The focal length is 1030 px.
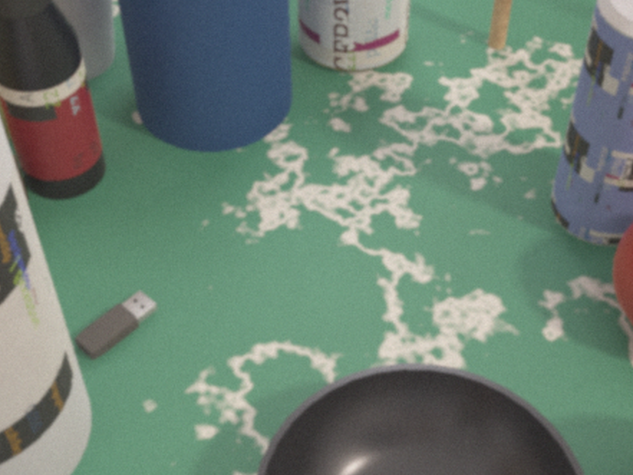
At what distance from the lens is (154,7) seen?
49.9cm

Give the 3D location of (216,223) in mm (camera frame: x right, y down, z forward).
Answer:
(-52, -7, 532)

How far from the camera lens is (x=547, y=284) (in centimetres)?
50.4

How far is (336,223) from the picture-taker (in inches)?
20.93

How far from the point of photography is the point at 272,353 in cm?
47.9

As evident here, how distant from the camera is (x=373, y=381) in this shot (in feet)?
1.415

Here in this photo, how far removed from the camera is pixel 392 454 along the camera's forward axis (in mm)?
437

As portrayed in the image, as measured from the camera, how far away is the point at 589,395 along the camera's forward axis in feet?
1.517

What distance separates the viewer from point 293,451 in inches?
16.41

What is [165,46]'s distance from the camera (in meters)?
0.516
